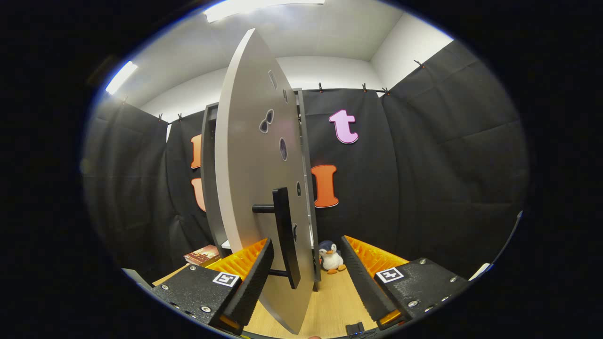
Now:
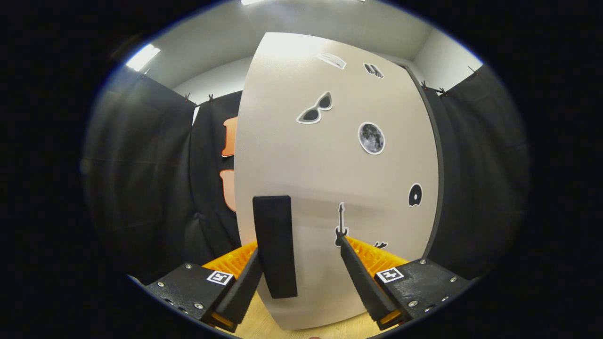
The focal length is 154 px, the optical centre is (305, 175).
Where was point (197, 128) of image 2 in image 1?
[170, 144]
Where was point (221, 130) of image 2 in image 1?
[189, 145]
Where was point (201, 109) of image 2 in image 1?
[172, 127]
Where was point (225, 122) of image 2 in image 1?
[192, 139]
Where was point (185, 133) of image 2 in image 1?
[162, 149]
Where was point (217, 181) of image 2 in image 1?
[190, 188]
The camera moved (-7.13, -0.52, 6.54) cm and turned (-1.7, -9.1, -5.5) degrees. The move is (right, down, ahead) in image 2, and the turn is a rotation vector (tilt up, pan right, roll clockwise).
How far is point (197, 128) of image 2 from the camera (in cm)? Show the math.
Match in image 1: (170, 144)
Lens distortion: too large to triangulate
Depth by eye ≈ 93.5 cm
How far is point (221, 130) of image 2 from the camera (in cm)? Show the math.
Match in image 1: (189, 145)
Lens distortion: too large to triangulate
Depth by eye ≈ 92.2 cm
